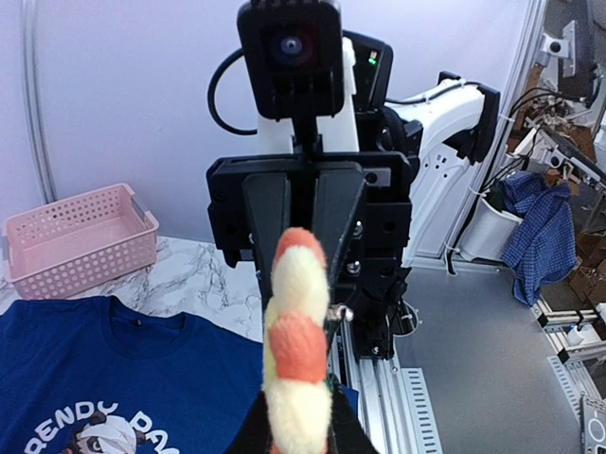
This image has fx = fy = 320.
In camera coordinates, the point at (219, 355) has a depth of 0.431 meters.
From the camera's viewpoint, the closer of the point at (411, 102) and the point at (109, 106) is the point at (411, 102).
The point at (158, 30) sits 0.493 meters from the camera.
When the point at (468, 301) and the point at (61, 360) are compared by camera distance, the farther is the point at (468, 301).
The point at (575, 262) has a depth from the camera of 0.612 meters.
